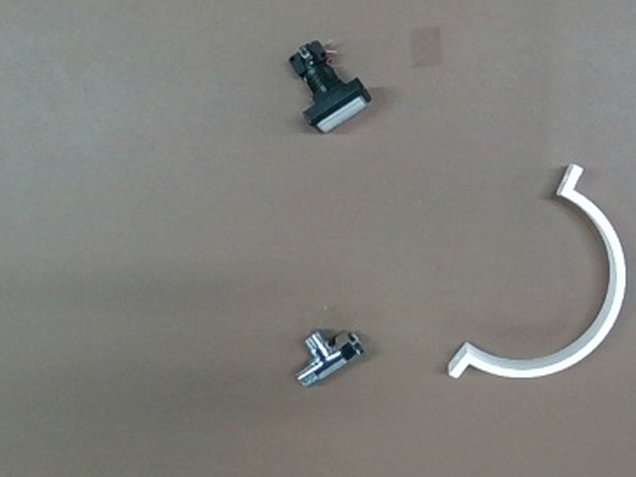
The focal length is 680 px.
I need the actual distance from the spot at (507, 324) to the spot at (498, 421), not the on-screen one.
85 mm
What's the range from the camera to the spot at (44, 28)?
584 mm
depth of the spot at (414, 56)
534 mm
Where along the depth axis is the spot at (498, 421), counting from the camera?
551 mm
Where along the depth axis is the spot at (507, 324), counting from the camera?
541 mm
